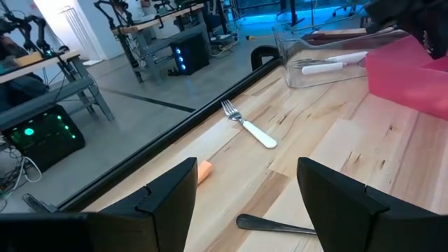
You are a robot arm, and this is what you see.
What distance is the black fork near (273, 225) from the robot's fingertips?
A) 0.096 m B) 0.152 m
B
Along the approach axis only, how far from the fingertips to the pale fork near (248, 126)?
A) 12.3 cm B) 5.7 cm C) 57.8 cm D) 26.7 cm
D
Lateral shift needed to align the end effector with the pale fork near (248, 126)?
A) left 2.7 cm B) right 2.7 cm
B
